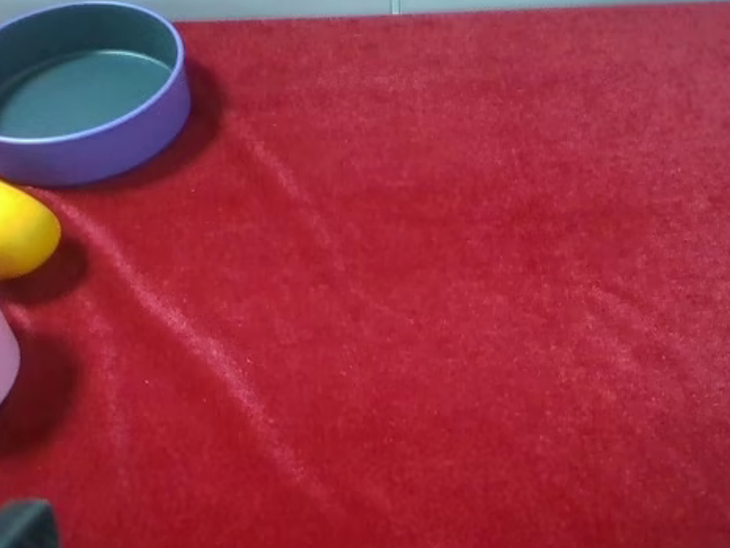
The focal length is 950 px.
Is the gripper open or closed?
Can't tell from this view
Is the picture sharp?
No, it is slightly soft and grainy, though the main shapes are clear.
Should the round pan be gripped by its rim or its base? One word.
Rim
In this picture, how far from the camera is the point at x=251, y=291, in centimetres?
50.3 centimetres
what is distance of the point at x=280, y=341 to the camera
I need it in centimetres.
47.8 centimetres
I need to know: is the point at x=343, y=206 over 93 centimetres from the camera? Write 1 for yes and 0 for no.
0
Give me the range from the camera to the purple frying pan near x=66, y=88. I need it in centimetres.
63.4 centimetres
